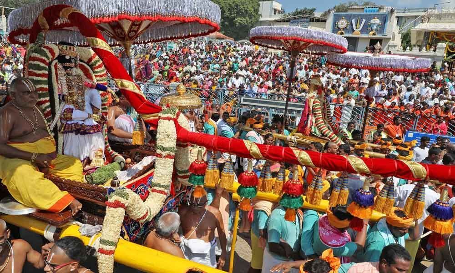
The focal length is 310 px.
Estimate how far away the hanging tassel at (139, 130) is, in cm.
317.4
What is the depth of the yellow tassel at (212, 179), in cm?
269.1
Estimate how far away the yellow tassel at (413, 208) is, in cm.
226.0
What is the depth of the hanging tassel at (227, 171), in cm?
266.8
